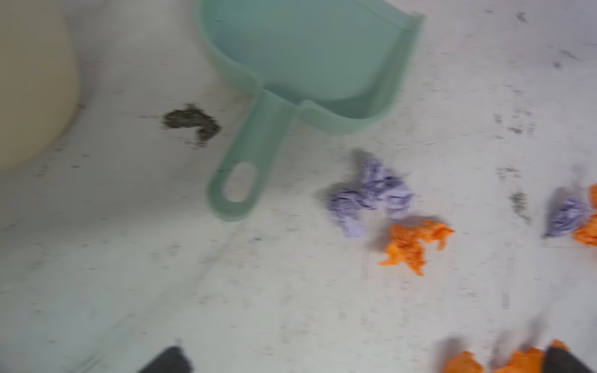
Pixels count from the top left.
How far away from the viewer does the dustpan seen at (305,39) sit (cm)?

26.2 cm

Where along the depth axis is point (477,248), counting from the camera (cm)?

25.5 cm

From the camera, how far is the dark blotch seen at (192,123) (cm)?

24.3 cm

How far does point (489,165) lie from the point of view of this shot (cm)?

26.7 cm

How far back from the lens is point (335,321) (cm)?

23.5 cm

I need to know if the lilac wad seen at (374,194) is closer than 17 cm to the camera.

No

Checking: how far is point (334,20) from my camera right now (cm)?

26.8 cm

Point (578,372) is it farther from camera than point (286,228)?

No

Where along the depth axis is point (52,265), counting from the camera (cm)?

22.3 cm

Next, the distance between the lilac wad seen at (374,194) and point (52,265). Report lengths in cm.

18.4 cm

